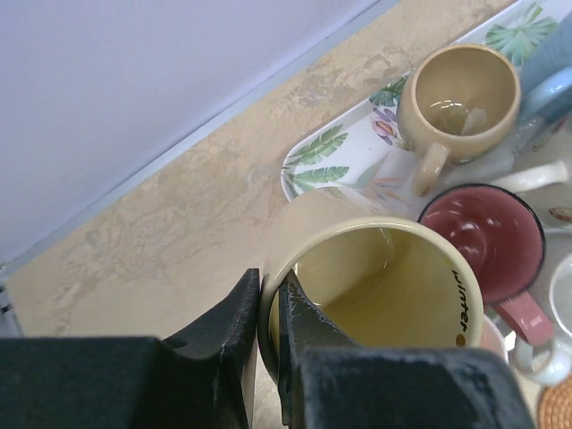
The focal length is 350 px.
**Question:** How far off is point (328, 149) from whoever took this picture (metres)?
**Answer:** 0.401 metres

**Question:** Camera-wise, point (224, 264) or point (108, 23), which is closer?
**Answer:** point (108, 23)

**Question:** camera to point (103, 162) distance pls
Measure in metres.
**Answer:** 0.421 metres

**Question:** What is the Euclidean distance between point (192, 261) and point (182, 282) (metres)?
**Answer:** 0.029 metres

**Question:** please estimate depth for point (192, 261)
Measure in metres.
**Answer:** 0.426 metres

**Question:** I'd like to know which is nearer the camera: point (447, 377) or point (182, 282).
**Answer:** point (447, 377)

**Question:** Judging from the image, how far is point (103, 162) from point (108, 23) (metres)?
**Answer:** 0.189 metres

